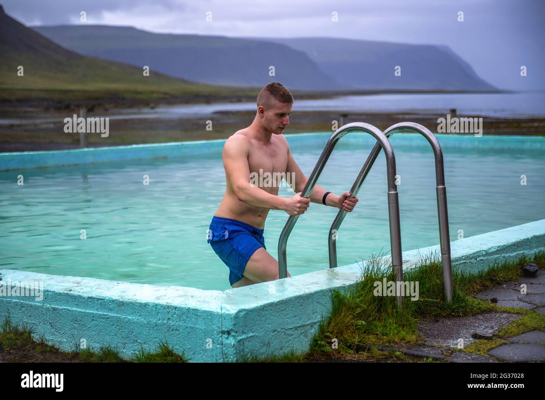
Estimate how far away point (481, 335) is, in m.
3.064
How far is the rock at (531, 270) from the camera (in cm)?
416.0
